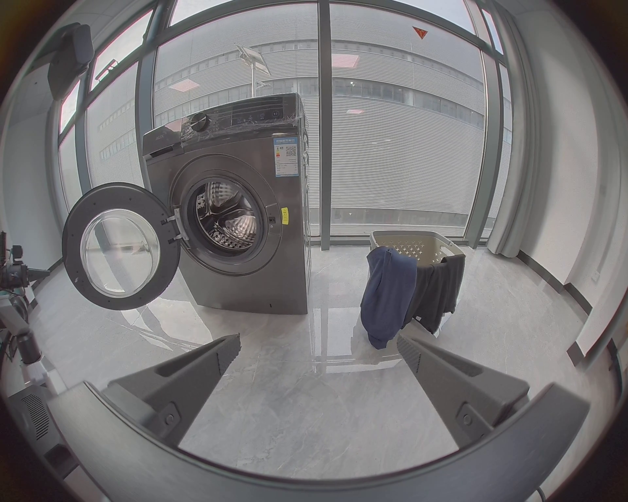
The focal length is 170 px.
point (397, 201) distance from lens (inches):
50.9
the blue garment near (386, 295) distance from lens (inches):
21.3
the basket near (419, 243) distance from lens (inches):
30.6
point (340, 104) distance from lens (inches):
37.4
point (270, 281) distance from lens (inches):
26.0
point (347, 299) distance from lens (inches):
33.8
